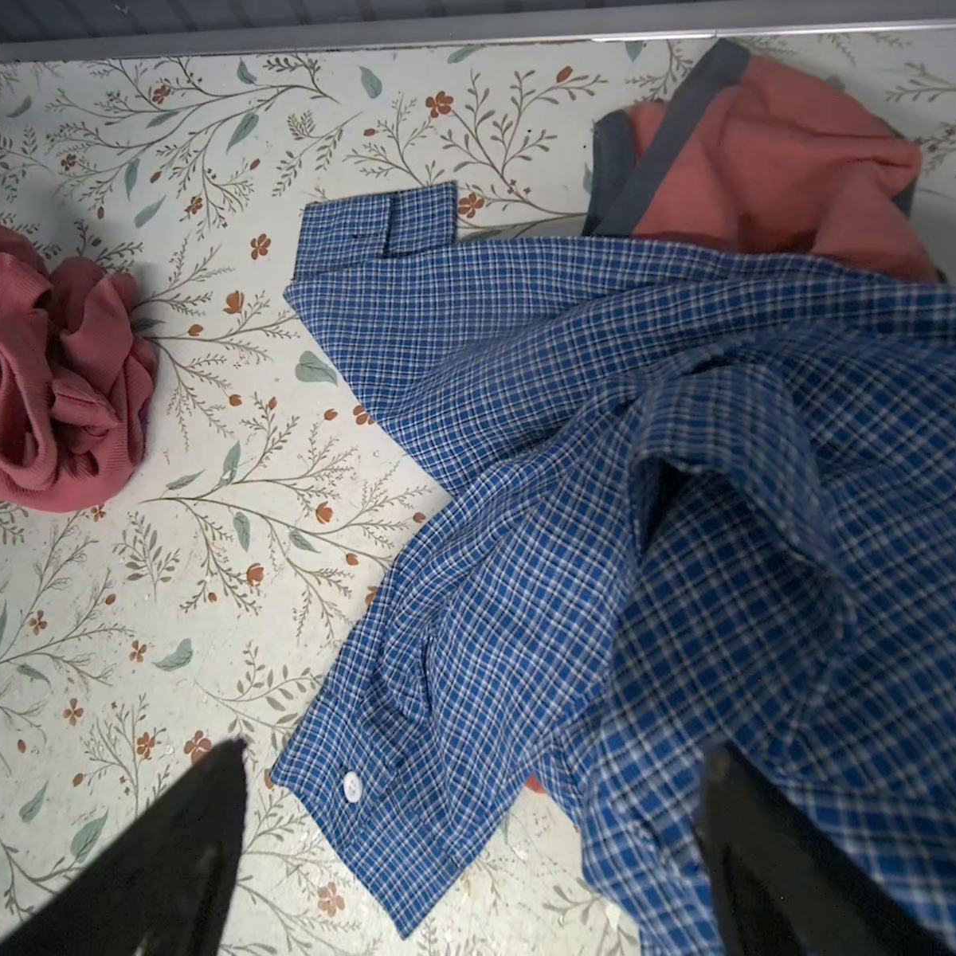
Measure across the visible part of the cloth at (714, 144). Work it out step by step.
Actual size ≈ 15.0 cm
Endpoints: (596, 128), (918, 174)
Apparent size = √((918 − 596)² + (174 − 128)²) = 325 px
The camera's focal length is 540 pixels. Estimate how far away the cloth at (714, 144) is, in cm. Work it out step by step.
Depth = focal length × actual size / apparent size = 540 × 15.0 / 325 = 24.9 cm
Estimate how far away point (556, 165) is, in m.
0.313
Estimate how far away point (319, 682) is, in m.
0.289
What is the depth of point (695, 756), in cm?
12.7
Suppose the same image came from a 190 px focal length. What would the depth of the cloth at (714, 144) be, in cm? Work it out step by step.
Depth = focal length × actual size / apparent size = 190 × 15.0 / 325 = 8.8 cm
